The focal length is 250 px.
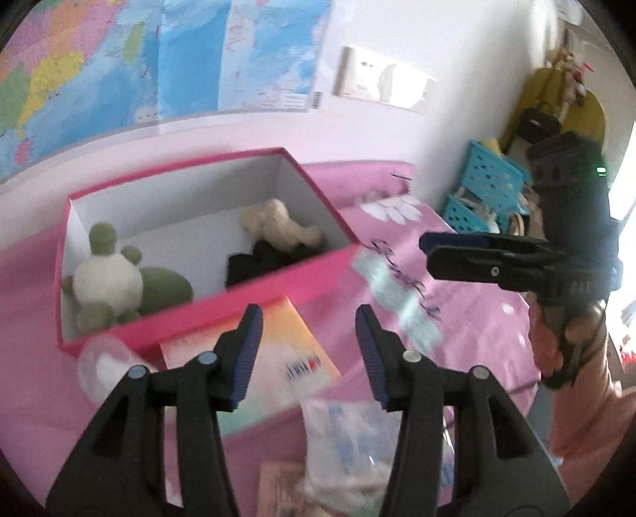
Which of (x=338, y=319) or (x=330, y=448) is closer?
(x=330, y=448)

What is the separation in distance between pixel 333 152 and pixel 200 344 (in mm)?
365

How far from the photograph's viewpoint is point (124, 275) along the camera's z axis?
16.0cm

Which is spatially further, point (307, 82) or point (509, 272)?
point (307, 82)

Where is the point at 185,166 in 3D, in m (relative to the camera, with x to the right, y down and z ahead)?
(-0.140, -0.097, 0.244)

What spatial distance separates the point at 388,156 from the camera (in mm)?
484

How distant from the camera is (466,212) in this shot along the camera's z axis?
719 millimetres

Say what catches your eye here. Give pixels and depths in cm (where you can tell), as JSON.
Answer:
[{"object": "pale green strip", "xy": [394, 294], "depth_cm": 30.7}, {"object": "flat orange-and-white carton", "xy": [278, 350], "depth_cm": 18.0}, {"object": "open pink box", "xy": [207, 306], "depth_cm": 15.9}, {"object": "clear plastic bag", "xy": [350, 446]}, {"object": "green-and-white plush", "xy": [109, 278], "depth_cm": 14.6}, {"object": "cream plush", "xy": [278, 227], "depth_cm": 24.3}]

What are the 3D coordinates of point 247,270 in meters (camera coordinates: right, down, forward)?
(-0.064, 0.021, 0.251)

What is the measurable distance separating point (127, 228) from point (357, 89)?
1.283ft

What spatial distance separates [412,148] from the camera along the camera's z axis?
505 mm

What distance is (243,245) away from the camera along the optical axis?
30.2 centimetres

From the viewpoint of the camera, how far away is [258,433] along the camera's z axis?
6.68 inches

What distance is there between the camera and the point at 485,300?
331mm

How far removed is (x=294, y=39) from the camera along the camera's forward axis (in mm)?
224

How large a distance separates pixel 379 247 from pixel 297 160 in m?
0.19

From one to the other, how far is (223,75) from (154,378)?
0.985ft

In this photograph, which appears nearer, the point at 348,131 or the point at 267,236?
the point at 267,236
